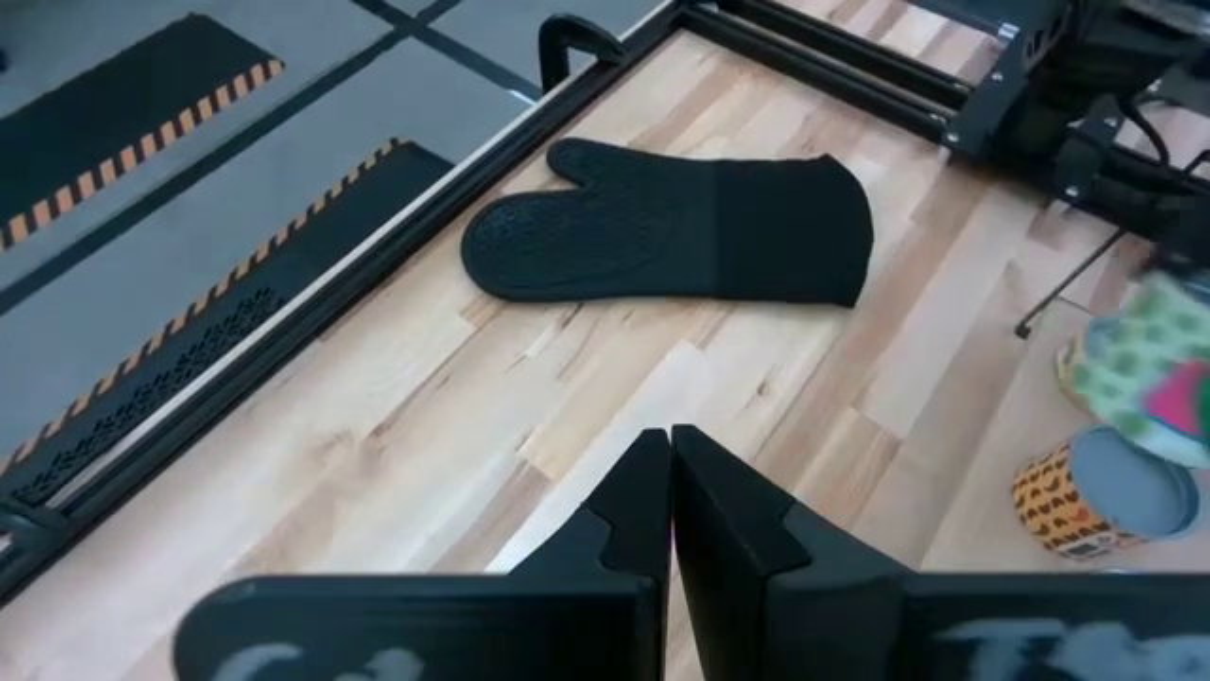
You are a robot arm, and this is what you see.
longest side of the oven mitt located at [738, 229] (cm) = 33
range to the oven mitt located at [738, 229] (cm) = 51
